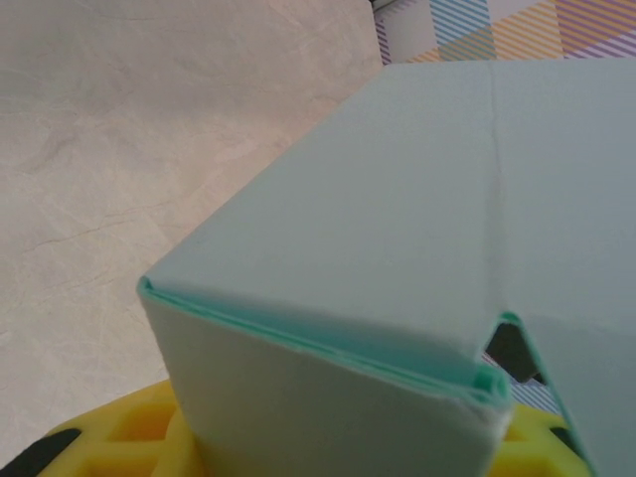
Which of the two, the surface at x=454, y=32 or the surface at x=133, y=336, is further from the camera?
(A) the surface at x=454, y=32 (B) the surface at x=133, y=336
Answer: A
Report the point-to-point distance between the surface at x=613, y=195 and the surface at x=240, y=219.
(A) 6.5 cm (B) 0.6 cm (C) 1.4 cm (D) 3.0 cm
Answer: A
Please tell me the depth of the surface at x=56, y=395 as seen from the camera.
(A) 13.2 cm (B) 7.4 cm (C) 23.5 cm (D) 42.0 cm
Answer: C
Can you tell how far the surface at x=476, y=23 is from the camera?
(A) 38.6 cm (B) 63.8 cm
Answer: B
